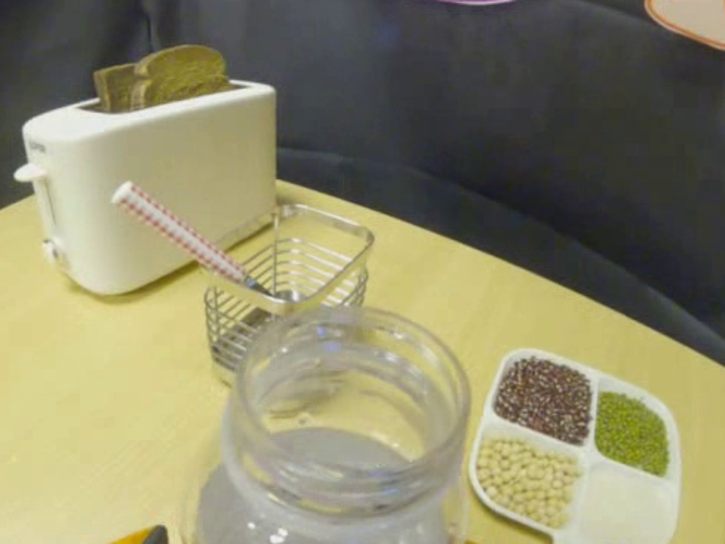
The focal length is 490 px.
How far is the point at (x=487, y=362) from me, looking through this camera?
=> approximately 34.1 centimetres
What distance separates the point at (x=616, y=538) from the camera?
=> approximately 21.2 centimetres
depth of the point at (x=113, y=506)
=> approximately 21.3 centimetres
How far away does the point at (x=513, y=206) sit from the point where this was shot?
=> approximately 57.8 centimetres
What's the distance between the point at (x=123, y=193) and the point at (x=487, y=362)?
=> approximately 27.0 centimetres
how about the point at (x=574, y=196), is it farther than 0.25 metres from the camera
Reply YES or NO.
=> YES
